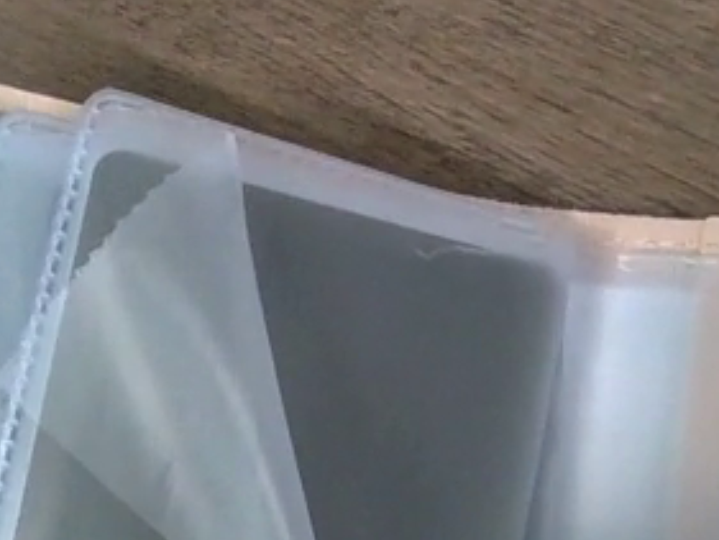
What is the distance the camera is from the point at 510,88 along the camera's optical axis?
13.1 cm

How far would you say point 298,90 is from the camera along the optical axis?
0.14 metres

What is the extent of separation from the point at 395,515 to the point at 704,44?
0.229 feet

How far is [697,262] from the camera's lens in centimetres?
12.2

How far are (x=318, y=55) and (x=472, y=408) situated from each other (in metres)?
0.05

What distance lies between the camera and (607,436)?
11.8 centimetres

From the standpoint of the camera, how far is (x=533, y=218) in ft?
0.41

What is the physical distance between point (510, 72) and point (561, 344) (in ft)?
0.12

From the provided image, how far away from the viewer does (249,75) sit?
0.449 feet

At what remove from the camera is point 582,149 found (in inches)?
5.04

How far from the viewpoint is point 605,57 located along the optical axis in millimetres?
130

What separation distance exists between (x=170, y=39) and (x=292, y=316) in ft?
0.15

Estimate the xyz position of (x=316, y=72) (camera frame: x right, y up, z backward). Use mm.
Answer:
(-6, 26, -136)

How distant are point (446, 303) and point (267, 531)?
34 millimetres

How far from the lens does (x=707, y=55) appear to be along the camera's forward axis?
5.04 inches

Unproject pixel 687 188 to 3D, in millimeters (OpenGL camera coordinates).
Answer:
(40, 10, -125)

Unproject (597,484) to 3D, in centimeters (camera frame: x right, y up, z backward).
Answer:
(2.8, -2.5, -11.7)
